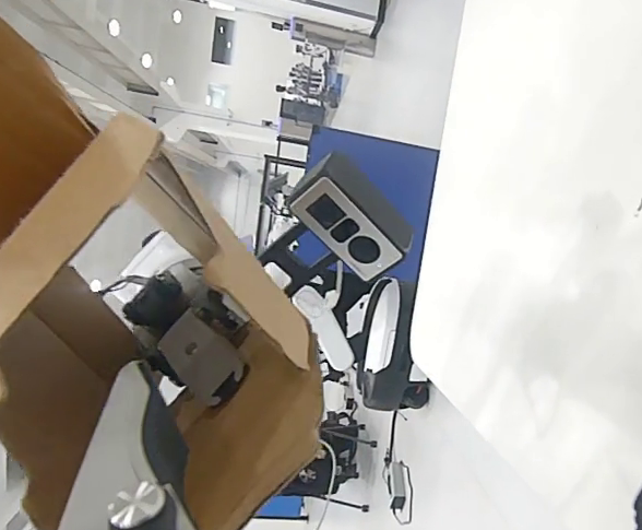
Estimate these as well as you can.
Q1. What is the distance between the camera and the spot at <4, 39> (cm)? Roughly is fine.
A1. 17 centimetres

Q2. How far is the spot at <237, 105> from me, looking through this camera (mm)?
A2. 6873 millimetres

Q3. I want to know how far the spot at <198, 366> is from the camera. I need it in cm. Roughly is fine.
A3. 20 centimetres

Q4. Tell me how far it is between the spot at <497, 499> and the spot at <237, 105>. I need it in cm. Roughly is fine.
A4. 596 centimetres

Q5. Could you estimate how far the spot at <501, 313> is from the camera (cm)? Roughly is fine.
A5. 45 centimetres

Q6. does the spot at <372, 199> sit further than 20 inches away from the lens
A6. no

